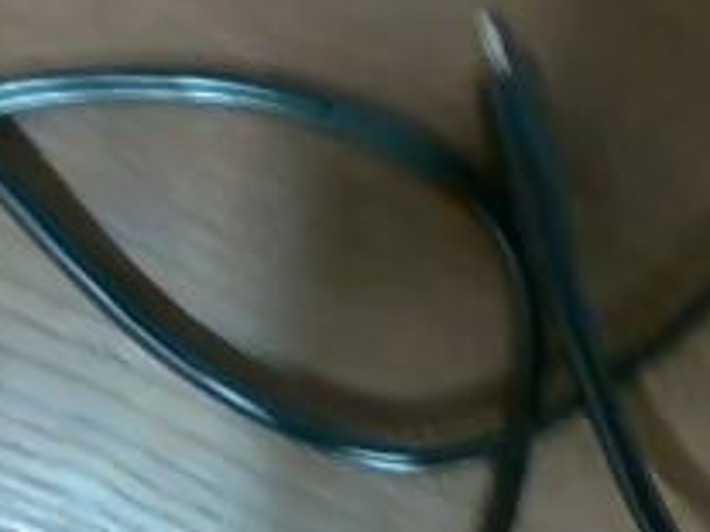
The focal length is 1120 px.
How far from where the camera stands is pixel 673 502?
15.2 cm

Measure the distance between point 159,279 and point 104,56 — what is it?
0.03m

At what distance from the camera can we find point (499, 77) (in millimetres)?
151

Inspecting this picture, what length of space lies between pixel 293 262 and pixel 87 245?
0.03m

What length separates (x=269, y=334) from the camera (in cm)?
15.1

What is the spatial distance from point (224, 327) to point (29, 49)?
0.145ft

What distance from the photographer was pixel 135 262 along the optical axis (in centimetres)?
15.0

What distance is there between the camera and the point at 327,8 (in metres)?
0.15

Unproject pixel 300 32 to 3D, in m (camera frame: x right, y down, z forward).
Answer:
(-0.007, -0.030, 0.151)

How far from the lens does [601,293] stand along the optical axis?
15.2cm

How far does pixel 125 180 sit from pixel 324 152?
2.7 centimetres

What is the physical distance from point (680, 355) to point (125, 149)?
8.0 centimetres

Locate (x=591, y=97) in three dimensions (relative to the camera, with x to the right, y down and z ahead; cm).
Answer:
(3.2, -2.2, 15.1)

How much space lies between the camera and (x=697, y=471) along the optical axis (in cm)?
15.2

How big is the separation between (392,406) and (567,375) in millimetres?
24

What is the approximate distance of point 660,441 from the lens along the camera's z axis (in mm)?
152

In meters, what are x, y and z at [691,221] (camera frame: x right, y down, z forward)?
(0.046, -0.006, 0.152)

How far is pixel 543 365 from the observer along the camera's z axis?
0.495 ft
